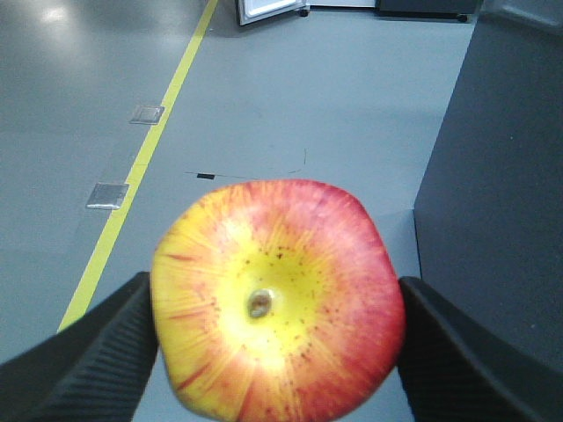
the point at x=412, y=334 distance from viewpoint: 0.11 m
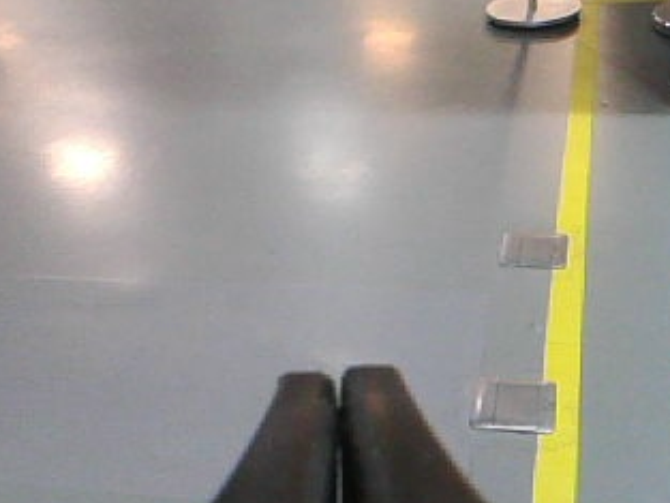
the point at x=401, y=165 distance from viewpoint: 2.23 m
